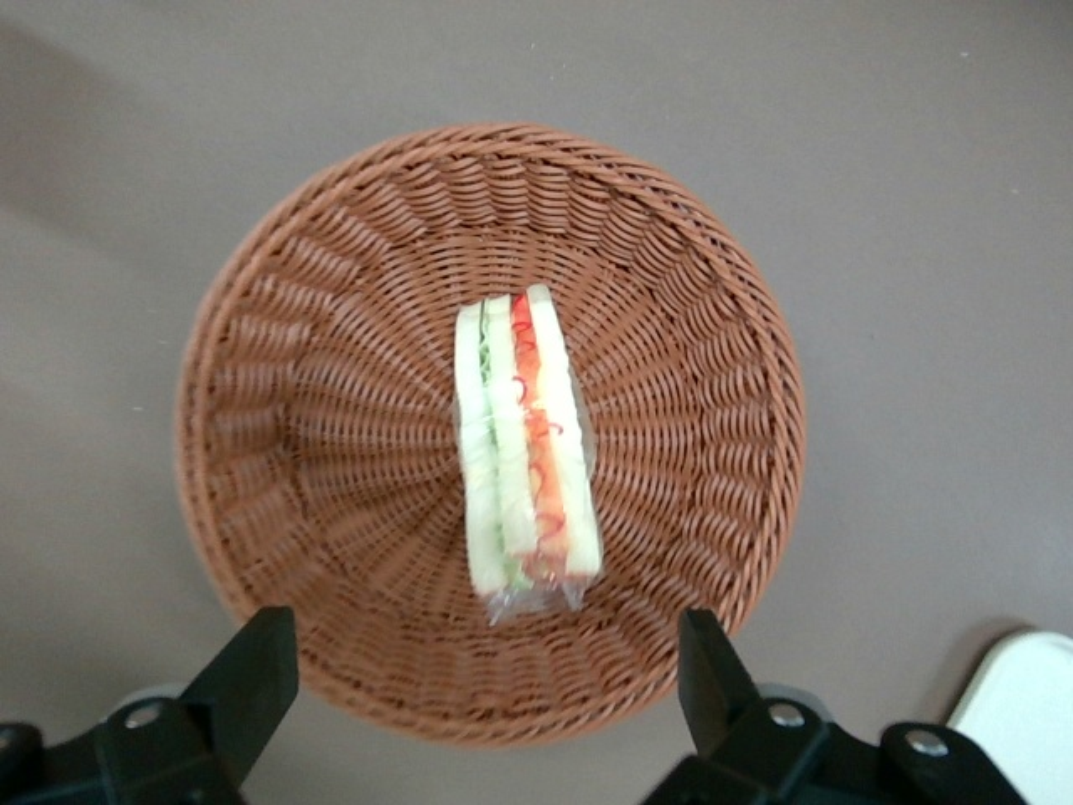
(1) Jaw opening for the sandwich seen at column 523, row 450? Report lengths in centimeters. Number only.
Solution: 4.9
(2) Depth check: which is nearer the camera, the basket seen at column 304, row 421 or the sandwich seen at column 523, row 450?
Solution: sandwich
